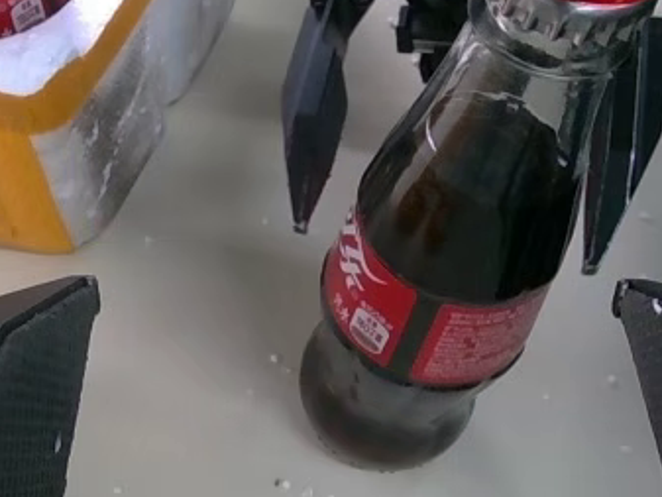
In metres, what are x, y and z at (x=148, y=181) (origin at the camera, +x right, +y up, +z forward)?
(-0.069, 0.025, 0.288)

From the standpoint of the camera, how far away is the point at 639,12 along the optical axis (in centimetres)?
12.3

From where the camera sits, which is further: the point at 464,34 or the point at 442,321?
the point at 442,321

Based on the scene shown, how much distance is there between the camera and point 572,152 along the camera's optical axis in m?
0.15

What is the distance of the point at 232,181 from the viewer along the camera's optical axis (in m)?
0.29

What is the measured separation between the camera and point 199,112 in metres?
0.31

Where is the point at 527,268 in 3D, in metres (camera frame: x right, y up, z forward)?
(0.040, -0.004, 0.162)

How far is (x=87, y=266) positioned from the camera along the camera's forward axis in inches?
10.48

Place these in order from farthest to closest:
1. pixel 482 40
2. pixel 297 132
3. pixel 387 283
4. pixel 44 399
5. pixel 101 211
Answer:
pixel 101 211, pixel 297 132, pixel 387 283, pixel 482 40, pixel 44 399

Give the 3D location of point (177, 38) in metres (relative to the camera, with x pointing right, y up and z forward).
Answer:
(-0.055, 0.075, 0.273)

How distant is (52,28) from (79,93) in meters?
0.02

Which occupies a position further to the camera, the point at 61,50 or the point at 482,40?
the point at 61,50

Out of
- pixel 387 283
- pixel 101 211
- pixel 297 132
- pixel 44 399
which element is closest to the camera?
pixel 44 399

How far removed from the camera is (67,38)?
19.9 cm

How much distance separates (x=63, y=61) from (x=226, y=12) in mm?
147

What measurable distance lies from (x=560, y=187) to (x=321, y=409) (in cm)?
11.1

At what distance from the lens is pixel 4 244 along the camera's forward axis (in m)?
0.26

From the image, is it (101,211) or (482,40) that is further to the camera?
(101,211)

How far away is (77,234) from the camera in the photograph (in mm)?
260

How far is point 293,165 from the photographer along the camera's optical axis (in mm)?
215

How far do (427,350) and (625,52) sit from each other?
0.08 metres

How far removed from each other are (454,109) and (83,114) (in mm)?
112

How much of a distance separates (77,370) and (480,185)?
0.09 meters
